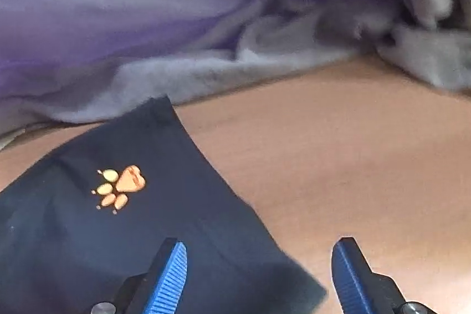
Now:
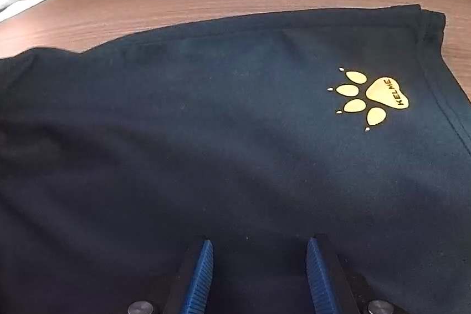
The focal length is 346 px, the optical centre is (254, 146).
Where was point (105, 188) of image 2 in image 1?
out of view
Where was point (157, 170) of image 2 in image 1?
out of view
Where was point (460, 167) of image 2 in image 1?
out of view
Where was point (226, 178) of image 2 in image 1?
out of view
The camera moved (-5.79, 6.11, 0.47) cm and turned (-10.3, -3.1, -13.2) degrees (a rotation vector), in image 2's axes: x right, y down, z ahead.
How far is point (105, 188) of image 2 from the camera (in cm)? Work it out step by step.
Match in image 1: out of view, so can't triangulate
Depth ≈ 14.4 cm
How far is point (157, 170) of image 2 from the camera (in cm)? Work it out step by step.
Match in image 1: out of view, so can't triangulate
Depth ≈ 14.7 cm
